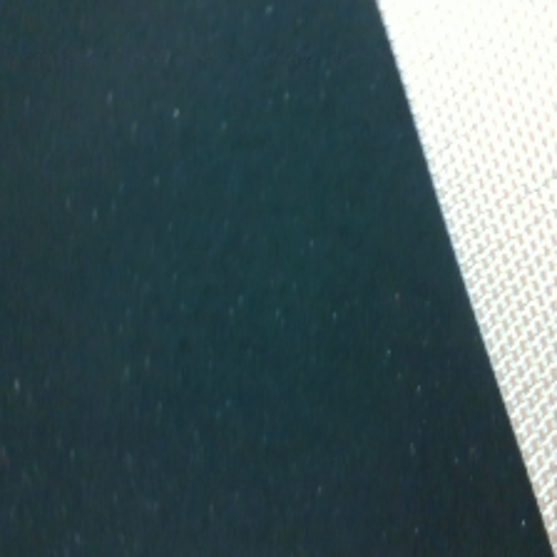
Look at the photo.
camera depth of the spot at pixel x=386, y=100 = 147 millimetres
the spot at pixel x=297, y=123 z-depth = 150 millimetres
the spot at pixel x=488, y=103 / the spot at pixel x=416, y=493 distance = 64 millimetres
true distance the spot at pixel x=297, y=123 to the spot at pixel x=386, y=100 = 22 millimetres
real distance the spot at pixel x=510, y=23 to the spot at pixel x=60, y=491 = 134 millimetres
the spot at pixel x=510, y=23 camera distance = 143 millimetres
the spot at pixel x=416, y=493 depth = 146 millimetres
